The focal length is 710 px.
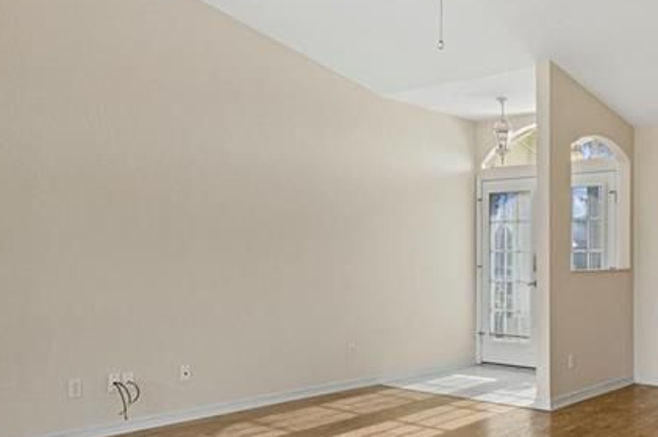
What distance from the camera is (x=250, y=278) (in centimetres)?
618

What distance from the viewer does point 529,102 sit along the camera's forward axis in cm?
743

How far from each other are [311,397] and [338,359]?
463mm

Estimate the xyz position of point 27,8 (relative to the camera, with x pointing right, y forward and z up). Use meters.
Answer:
(-1.81, 5.29, 1.30)

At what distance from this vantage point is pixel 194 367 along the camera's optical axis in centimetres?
582

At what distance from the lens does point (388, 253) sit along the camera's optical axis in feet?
23.8

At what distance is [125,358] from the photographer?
18.0 ft

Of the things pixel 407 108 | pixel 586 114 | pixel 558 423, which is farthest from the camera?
pixel 407 108

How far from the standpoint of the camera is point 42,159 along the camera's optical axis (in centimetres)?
528

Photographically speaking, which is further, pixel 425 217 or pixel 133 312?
pixel 425 217

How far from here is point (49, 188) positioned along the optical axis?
208 inches

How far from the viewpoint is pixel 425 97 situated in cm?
732

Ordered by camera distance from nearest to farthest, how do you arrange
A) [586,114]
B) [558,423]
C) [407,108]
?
[558,423]
[586,114]
[407,108]

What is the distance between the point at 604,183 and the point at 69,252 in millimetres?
4666

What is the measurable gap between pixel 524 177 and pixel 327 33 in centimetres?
294

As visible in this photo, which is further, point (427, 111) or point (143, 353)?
point (427, 111)

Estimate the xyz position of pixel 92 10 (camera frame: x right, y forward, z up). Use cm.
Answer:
(-150, 553, 138)

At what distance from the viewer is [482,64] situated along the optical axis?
6.05 m

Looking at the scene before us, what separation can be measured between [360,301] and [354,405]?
1.17 meters

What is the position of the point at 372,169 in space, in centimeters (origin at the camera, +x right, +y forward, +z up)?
(48, 716, 47)

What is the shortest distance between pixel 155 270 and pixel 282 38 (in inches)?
87.0

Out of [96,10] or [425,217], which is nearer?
[96,10]

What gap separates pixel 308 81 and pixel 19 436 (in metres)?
3.54
